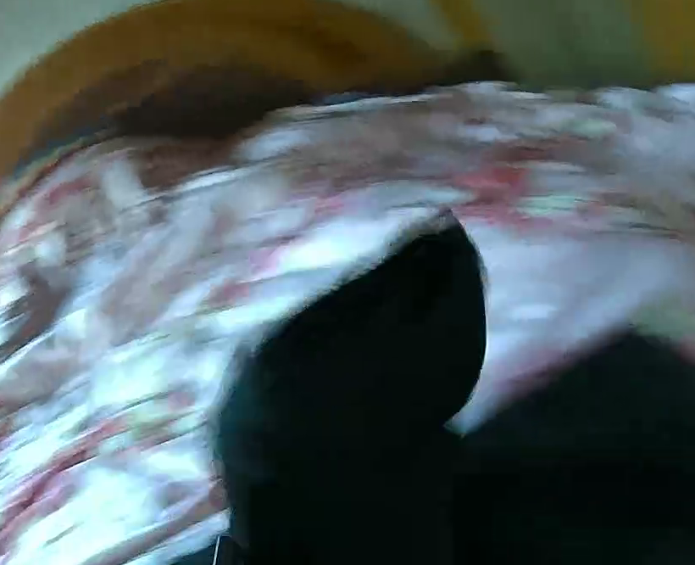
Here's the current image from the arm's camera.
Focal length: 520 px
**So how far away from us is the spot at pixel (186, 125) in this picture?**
about 1.70 metres

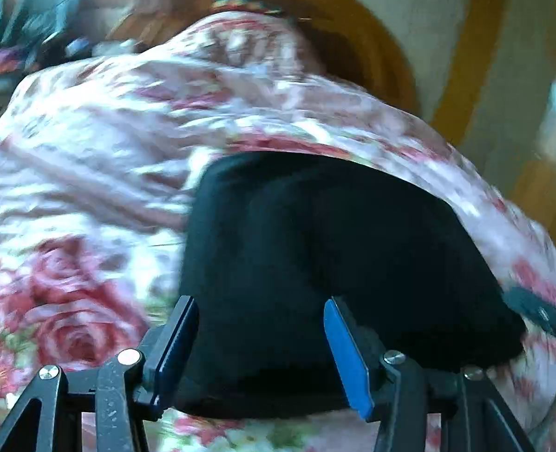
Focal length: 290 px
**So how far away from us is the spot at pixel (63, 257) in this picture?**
about 0.17 metres

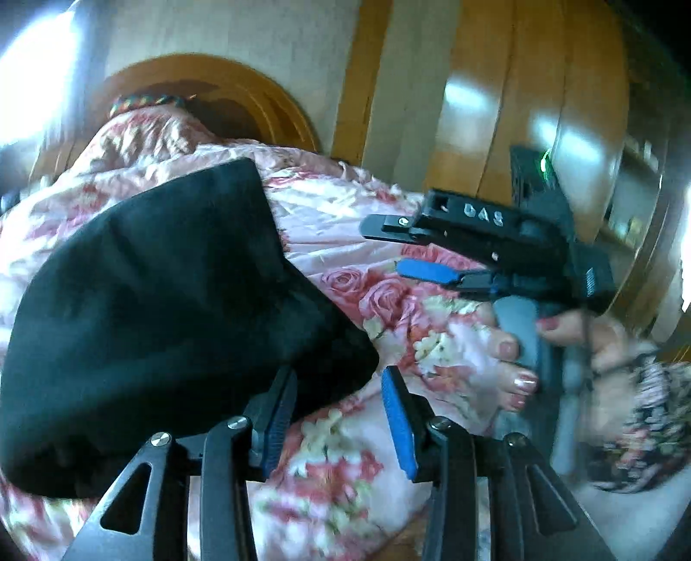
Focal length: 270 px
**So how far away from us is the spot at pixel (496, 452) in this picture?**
about 0.06 metres

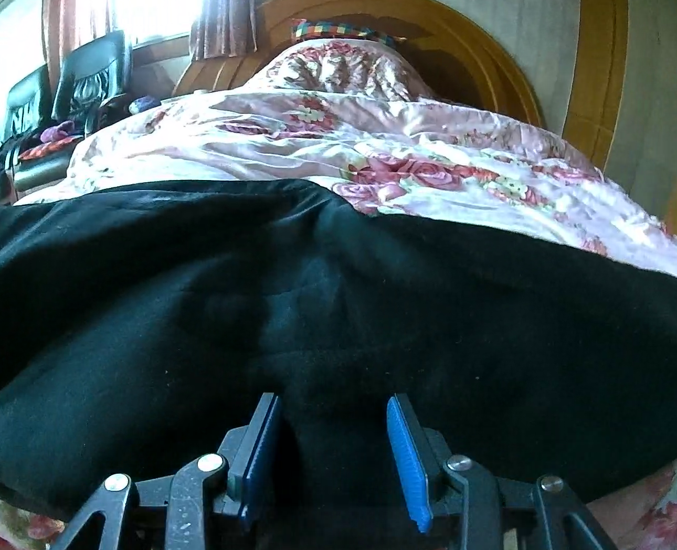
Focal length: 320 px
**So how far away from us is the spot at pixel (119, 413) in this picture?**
about 0.09 metres

